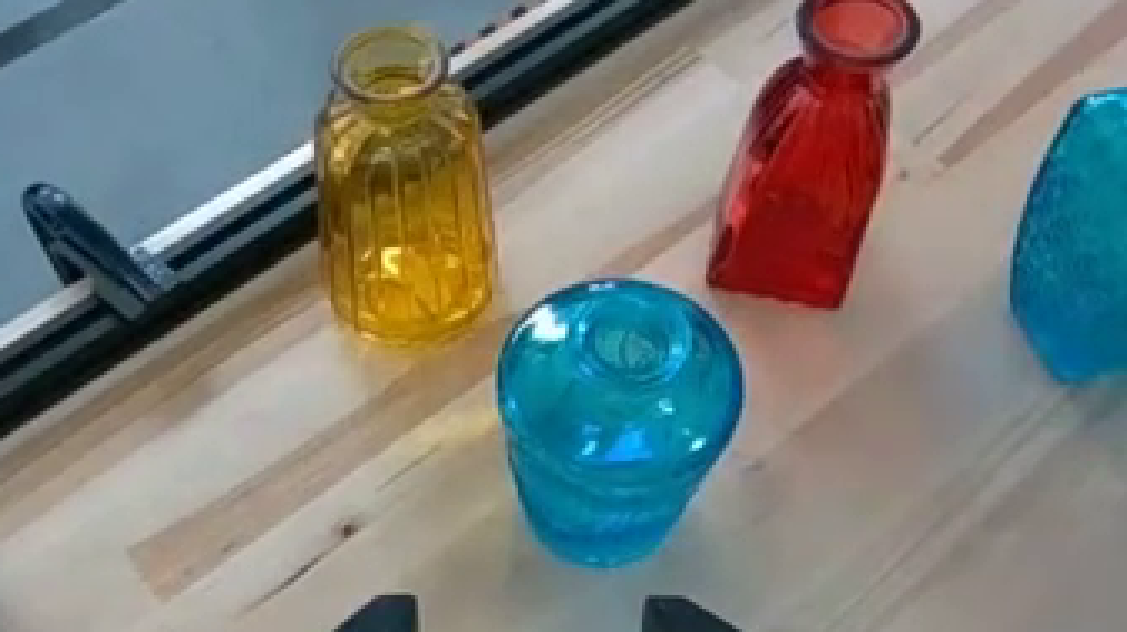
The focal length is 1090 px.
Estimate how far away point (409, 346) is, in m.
0.41
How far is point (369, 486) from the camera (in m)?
0.38
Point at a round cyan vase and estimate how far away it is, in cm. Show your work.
Pixel: (617, 419)
Edges: (507, 444), (743, 394)
Size in the image = √((743 − 507)² + (444 − 394)²) = 241 px
Real size ≈ 6.7 cm
Distance from the camera = focal length × real size / size in the image = 1090 × 6.7 / 241 = 30.3 cm
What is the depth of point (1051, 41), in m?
0.47
